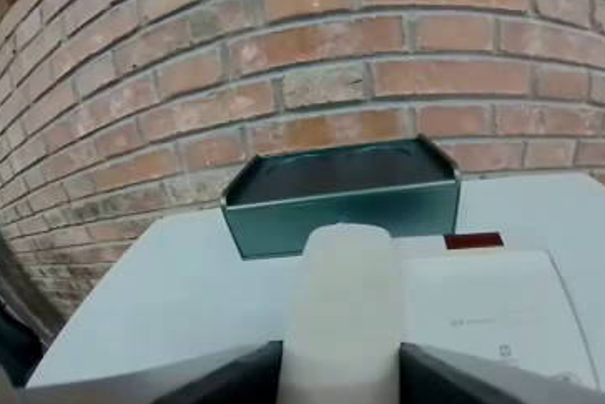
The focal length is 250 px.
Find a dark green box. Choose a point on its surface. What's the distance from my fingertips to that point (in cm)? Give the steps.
Where the fingertips would meet: pixel (322, 339), depth ≈ 10.7 cm
Dark green box: pixel (341, 192), depth ≈ 23.9 cm
Ahead = object depth − fingertip depth = 23.9 − 10.7 = 13.2 cm
Right of the fingertips ≈ 1.0 cm
Down from the fingertips ≈ -8.1 cm
Total distance = √(ahead² + right² + down²) = √(13.2² + 1.0² + (-8.1)²) = 15.5 cm
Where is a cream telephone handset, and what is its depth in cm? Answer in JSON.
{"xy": [341, 295], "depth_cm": 10.9}
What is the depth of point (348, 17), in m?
0.264
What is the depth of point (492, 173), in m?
0.372
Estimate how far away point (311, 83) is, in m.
0.311
